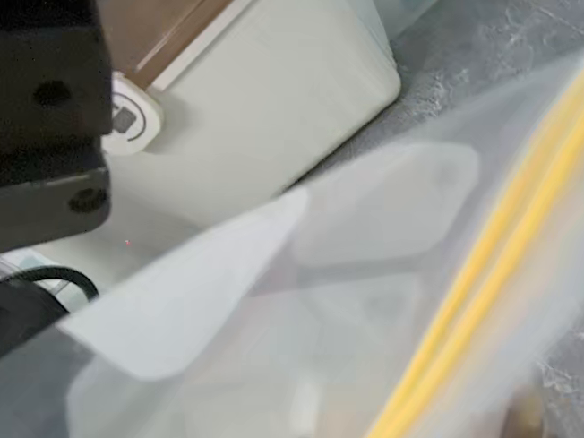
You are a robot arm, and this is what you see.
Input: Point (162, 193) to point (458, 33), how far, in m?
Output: 0.25
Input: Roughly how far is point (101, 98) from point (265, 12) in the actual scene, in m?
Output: 0.29
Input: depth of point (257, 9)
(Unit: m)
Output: 0.40
